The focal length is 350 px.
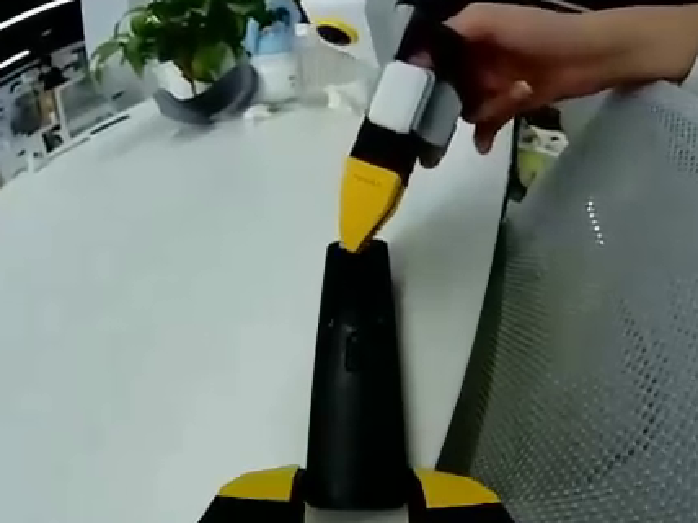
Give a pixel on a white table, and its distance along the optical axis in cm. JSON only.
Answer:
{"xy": [100, 302], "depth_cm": 19.7}

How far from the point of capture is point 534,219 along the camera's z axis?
0.700 ft

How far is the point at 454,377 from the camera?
14.7cm

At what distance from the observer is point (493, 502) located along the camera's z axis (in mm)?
72

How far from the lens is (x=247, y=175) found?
325 mm

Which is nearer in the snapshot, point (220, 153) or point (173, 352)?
point (173, 352)

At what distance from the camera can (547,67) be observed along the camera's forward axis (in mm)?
139

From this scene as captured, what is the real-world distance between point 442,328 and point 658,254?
0.381 ft

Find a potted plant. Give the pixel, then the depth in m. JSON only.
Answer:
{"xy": [194, 28], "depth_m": 0.440}

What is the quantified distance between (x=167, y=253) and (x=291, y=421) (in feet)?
0.546

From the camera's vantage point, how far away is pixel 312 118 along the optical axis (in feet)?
1.534

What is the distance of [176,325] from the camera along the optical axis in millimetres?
179

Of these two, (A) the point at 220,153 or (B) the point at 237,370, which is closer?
(B) the point at 237,370

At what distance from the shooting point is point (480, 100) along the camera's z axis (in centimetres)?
16.3

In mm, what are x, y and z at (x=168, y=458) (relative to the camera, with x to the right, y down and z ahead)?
(-81, 84, 118)

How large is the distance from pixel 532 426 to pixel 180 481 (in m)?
0.158

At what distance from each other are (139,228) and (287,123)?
10.65 inches

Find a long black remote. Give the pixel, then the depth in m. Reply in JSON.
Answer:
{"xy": [353, 367], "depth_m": 0.136}

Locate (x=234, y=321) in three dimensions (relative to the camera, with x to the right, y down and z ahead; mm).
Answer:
(-63, 32, 180)

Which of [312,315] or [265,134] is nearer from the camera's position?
[312,315]
